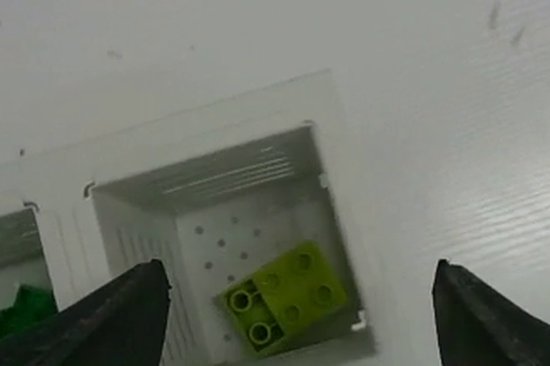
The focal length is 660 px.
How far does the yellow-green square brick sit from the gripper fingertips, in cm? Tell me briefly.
About 13.6 cm.
